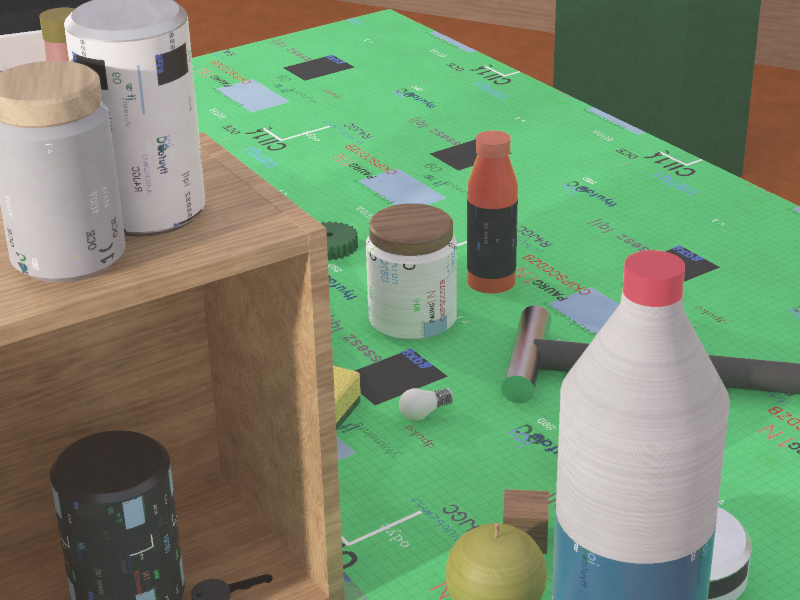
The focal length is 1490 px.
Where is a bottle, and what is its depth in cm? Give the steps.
Position in the image: (492, 216)
Edge pixels: (492, 131), (492, 293)
Apparent size = 293 - 131 = 162 px
Real size: about 14.8 cm
Depth = focal length * real size / apparent size = 1490 * 14.8 / 162 = 136.1 cm
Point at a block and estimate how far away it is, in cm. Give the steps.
Position in the image: (528, 513)
Edge pixels: (503, 520), (547, 522)
Apparent size = sqrt((547 - 503)^2 + (522 - 520)^2) = 44 px
Real size: about 3.1 cm
Depth = focal length * real size / apparent size = 1490 * 3.1 / 44 = 105.0 cm
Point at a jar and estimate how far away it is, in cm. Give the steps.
Position in the image: (58, 172)
Edge pixels: (42, 61), (70, 281)
Apparent size = sqrt((70 - 42)^2 + (281 - 61)^2) = 222 px
Real size: about 11.7 cm
Depth = focal length * real size / apparent size = 1490 * 11.7 / 222 = 78.5 cm
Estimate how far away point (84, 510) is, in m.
0.902
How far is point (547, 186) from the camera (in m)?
1.523
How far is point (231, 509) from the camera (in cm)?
106.0
